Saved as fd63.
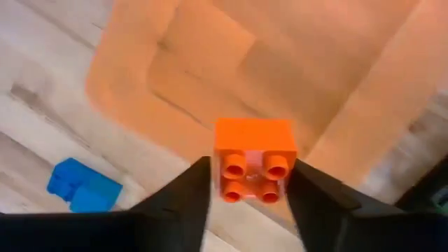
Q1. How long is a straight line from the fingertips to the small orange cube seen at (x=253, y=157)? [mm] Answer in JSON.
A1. {"value_mm": 25}

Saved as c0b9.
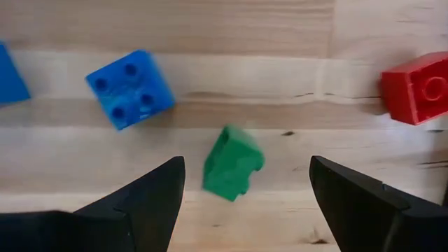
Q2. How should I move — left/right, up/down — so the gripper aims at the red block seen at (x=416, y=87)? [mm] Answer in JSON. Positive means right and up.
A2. {"right_mm": 97, "up_mm": 32}

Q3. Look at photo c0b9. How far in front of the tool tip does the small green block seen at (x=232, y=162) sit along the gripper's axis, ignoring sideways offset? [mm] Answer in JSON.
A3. {"value_mm": 7}

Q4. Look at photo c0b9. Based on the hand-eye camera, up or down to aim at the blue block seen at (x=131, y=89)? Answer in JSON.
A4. {"value": "up"}

